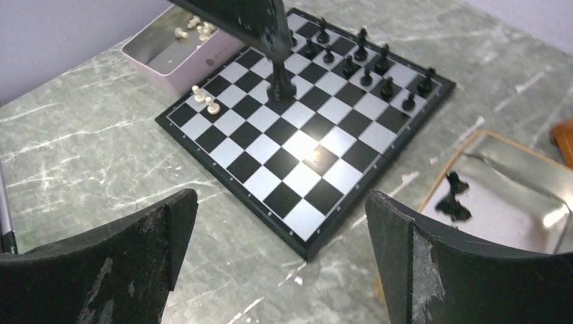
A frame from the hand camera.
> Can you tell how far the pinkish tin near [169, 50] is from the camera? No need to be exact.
About 487 millimeters.
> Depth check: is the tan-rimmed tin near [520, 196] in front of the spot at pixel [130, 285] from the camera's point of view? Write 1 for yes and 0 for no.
0
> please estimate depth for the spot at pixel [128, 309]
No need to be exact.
Maybe 88 millimeters.
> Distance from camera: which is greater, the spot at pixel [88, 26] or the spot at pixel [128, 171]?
The more distant is the spot at pixel [88, 26].
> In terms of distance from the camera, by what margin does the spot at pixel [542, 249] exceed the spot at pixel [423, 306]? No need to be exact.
Something like 189 millimeters.
